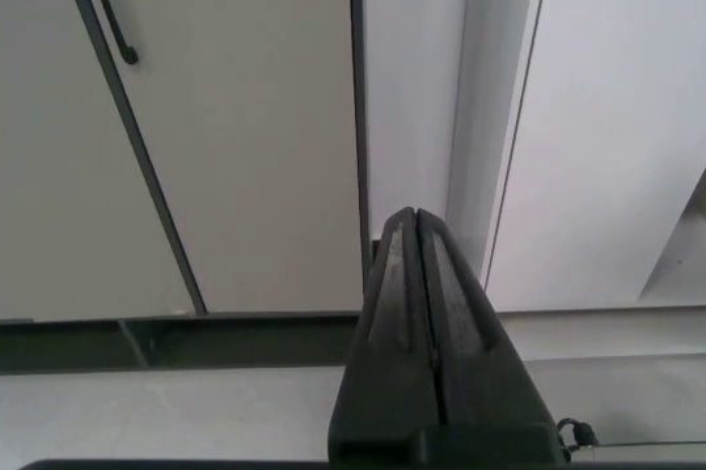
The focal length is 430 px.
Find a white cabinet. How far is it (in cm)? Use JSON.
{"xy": [620, 144], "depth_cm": 46.4}
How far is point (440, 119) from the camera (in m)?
0.71
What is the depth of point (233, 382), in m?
0.67
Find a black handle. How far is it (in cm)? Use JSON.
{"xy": [118, 33], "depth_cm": 40.7}
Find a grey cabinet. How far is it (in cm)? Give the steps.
Position in the image: (245, 157)
Endpoints: (150, 158), (357, 151)
Apparent span = √((357 - 150)² + (158 - 151)²) = 207 px
True span ≈ 23.1 cm
Distance from the camera = focal length · true span / apparent span = 430 · 23.1 / 207 = 48.0 cm
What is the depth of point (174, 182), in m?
0.49
